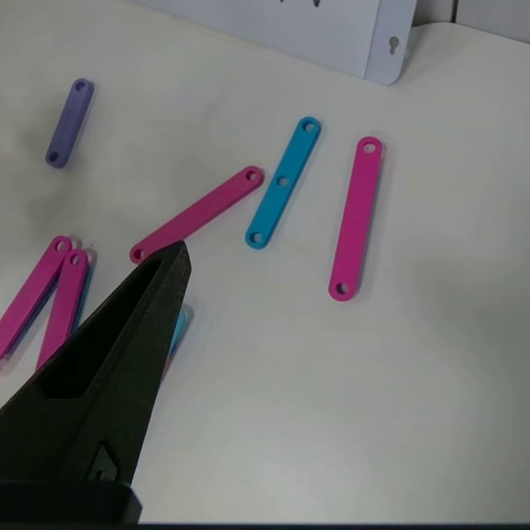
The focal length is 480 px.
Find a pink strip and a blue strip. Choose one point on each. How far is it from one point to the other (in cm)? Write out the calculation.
Pink strip: pixel (246, 181), depth ≈ 39.4 cm
Blue strip: pixel (305, 135), depth ≈ 39.4 cm
Difference across the image ≈ 6.2 cm
Depth difference = 39.4 − 39.4 = 0.0 cm
Straight-line distance = √(difference across the image² + depth difference²) = √(6.2² + 0.0²) = 6.2 cm
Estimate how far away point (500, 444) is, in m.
0.326
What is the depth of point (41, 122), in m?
0.450
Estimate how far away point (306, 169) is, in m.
0.396
